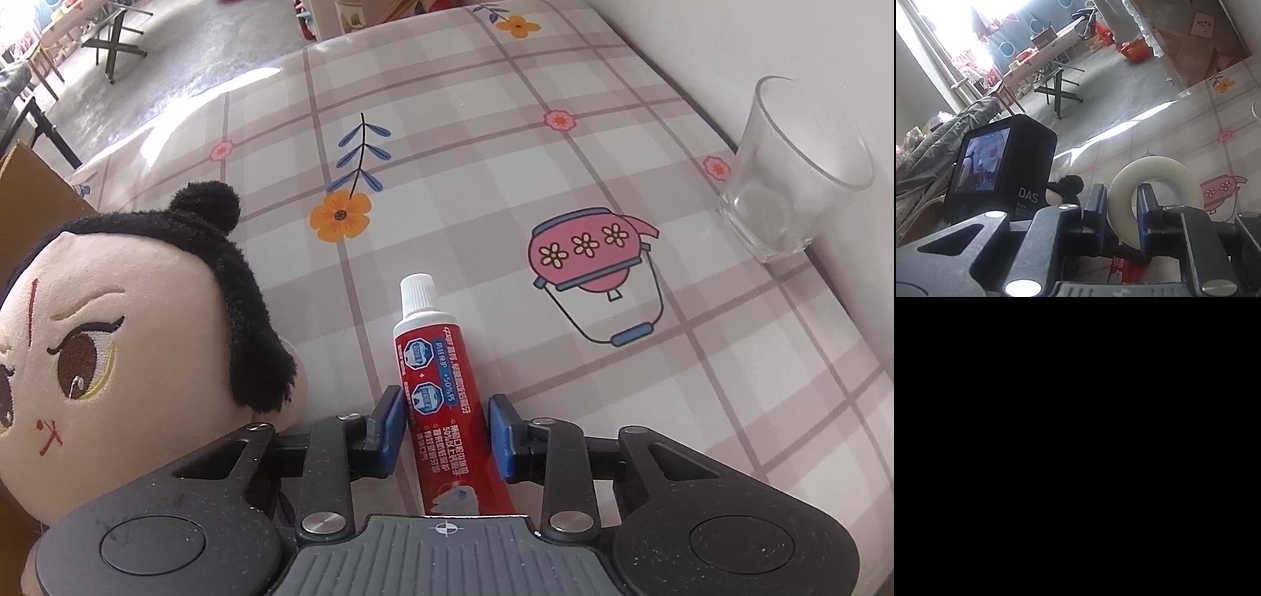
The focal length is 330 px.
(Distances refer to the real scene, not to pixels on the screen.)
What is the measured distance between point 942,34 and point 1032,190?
12.820ft

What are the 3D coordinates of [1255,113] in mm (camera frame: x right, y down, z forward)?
(145, -26, 250)

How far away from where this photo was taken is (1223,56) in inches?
29.07

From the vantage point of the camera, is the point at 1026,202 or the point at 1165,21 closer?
the point at 1026,202

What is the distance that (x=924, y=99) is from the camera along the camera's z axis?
3293 mm

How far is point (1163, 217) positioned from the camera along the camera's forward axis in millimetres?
96

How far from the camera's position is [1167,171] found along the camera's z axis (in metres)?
0.120

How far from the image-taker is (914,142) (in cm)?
146.6

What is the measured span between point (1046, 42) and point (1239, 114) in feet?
8.154

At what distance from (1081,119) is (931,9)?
8.800 feet

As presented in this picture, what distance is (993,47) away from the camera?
4.134 meters

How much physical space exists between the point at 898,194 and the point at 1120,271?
0.995 meters

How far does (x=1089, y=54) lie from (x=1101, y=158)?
3.277 metres

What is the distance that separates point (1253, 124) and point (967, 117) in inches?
53.46

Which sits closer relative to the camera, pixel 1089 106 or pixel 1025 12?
pixel 1089 106

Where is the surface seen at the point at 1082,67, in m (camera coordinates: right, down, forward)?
(0.034, -0.805, 3.306)

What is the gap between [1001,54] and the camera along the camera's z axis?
418.4cm

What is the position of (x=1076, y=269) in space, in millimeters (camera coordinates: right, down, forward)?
(-4, 140, 373)

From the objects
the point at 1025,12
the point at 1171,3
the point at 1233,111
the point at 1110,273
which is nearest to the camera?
the point at 1110,273

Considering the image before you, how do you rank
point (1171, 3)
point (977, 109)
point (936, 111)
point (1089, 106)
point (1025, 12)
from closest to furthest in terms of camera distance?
point (1171, 3) < point (977, 109) < point (1089, 106) < point (936, 111) < point (1025, 12)

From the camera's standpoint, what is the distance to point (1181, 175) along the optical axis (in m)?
0.119

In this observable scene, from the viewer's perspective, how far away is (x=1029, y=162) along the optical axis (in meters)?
0.205
